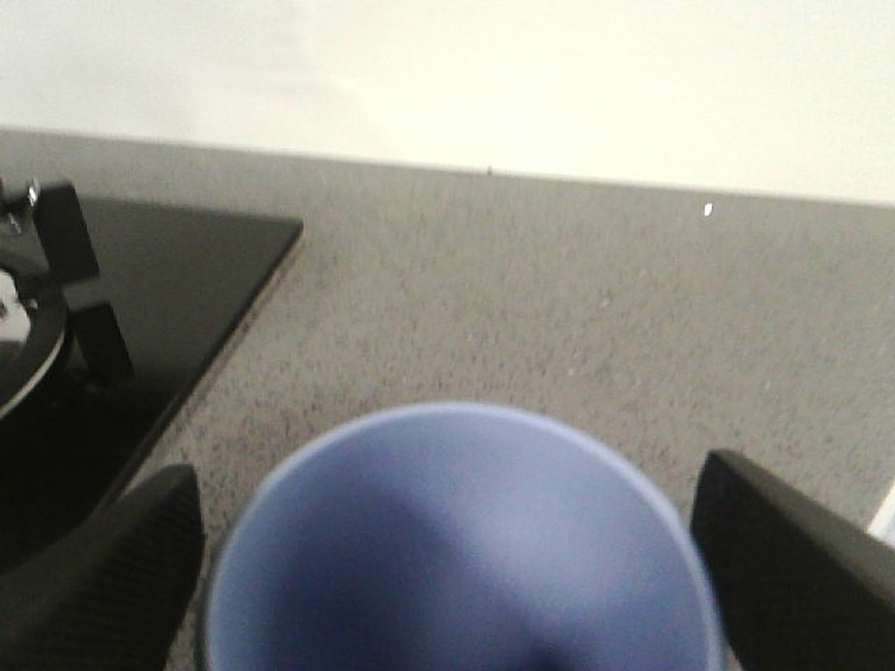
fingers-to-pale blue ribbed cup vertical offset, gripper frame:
Down 0.029 metres.
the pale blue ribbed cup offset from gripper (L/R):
Left 0.004 metres.
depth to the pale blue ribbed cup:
0.154 metres.
